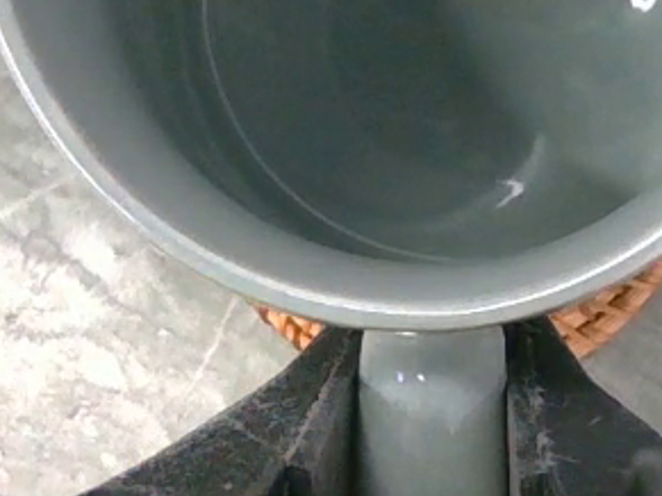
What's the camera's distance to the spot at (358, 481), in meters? 0.113 m
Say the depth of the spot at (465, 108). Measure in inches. 5.9 in
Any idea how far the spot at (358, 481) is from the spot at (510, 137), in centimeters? 6.1 cm
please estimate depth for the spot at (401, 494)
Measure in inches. 4.3 in
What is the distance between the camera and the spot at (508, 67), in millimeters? 149 mm
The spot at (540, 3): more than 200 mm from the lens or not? No
